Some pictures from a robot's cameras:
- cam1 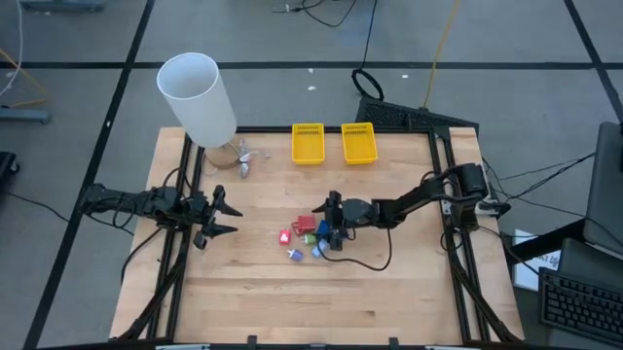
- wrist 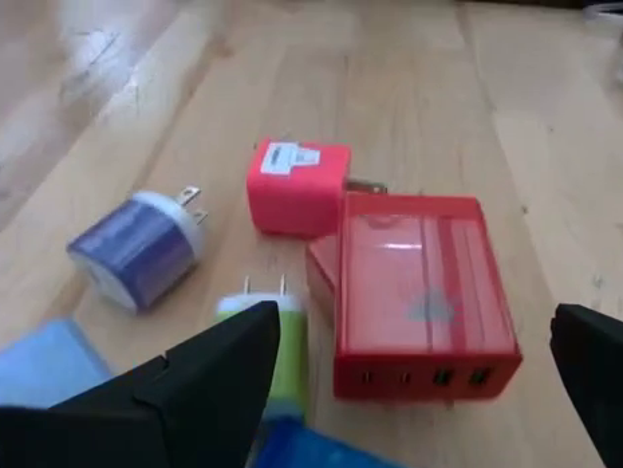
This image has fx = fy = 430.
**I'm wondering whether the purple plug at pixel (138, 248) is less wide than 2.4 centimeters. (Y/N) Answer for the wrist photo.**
N

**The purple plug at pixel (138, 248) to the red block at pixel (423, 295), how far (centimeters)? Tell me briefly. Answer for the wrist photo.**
10.3 centimeters or so.

